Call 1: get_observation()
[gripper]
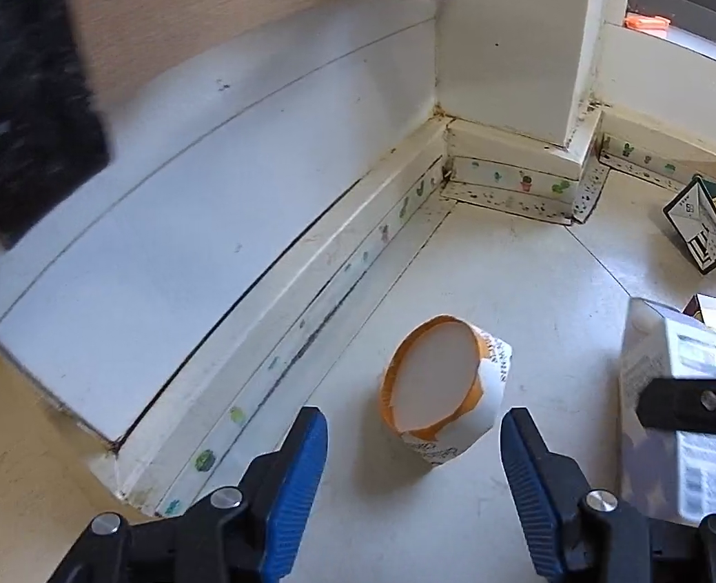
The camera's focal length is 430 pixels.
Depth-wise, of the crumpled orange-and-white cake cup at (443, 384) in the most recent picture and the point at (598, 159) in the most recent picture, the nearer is the crumpled orange-and-white cake cup at (443, 384) in the most recent picture.
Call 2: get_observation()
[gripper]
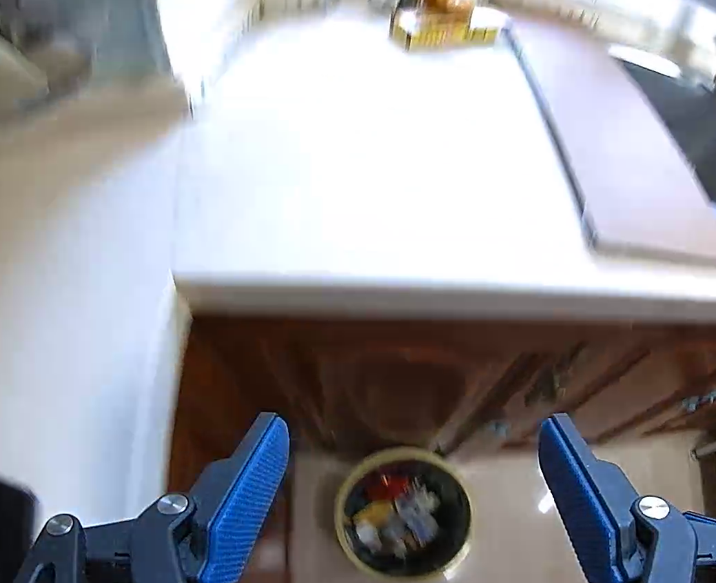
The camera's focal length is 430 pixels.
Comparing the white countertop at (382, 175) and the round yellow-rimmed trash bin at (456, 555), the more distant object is the round yellow-rimmed trash bin.
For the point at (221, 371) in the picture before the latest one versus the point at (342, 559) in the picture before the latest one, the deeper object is the point at (221, 371) in the picture before the latest one.
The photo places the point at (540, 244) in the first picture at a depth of 231 millimeters.
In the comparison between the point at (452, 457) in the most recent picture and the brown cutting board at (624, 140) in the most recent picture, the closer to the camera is the brown cutting board at (624, 140) in the most recent picture.
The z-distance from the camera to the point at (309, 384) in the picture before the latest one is 186 millimeters.
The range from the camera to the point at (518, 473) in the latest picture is 876 millimeters.
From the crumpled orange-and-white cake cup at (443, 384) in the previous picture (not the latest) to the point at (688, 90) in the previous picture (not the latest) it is 296 millimeters.
